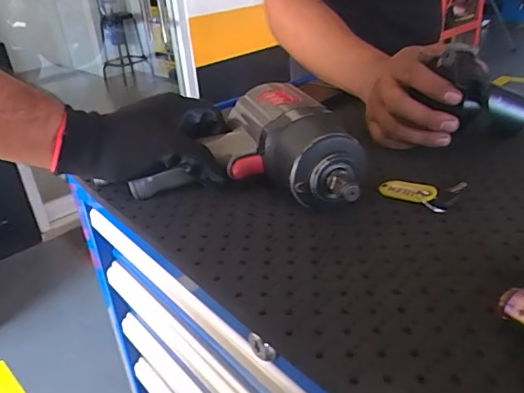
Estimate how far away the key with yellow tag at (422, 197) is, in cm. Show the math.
Opposite edges: (379, 186), (464, 188)
Physical size ≈ 7.0 cm
Size in the image = √((464 − 379)² + (188 − 186)²) = 85 px
Focal length ≈ 470 px
Distance = focal length × physical size ÷ size in the image = 470 × 7.0 ÷ 85 = 38.7 cm
